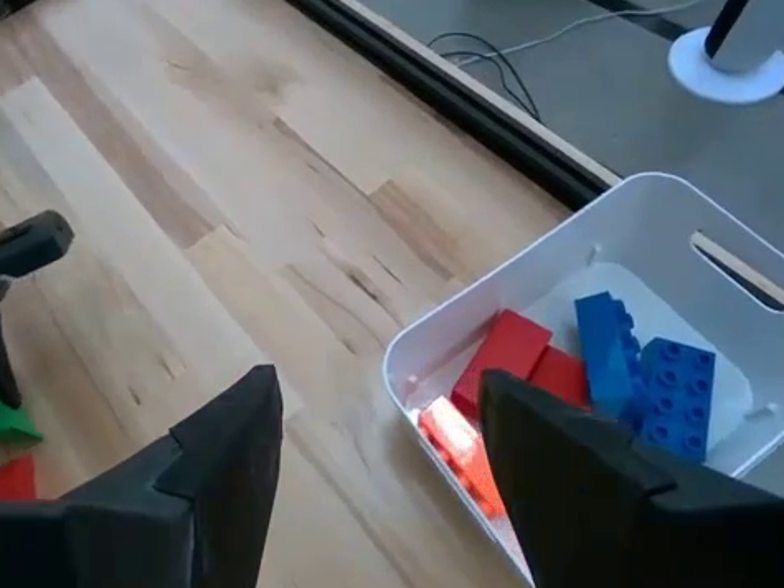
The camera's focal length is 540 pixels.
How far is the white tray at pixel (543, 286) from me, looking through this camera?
33.2 cm
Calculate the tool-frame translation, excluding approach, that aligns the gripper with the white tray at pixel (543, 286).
11.7 cm right, 5.4 cm down
